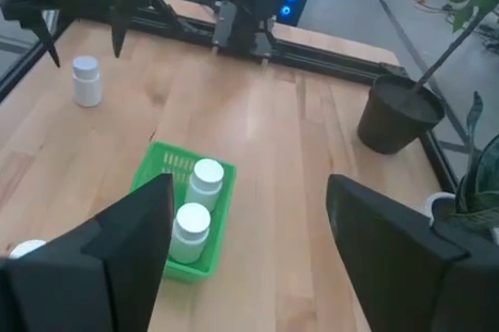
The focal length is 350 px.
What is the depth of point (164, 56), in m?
0.685
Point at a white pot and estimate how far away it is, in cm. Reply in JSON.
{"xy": [441, 194], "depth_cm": 45.8}
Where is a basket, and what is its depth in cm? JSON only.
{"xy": [168, 159], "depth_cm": 45.9}
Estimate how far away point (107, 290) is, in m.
0.060
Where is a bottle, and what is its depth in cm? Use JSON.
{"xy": [203, 187], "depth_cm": 41.0}
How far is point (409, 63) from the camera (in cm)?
265.5
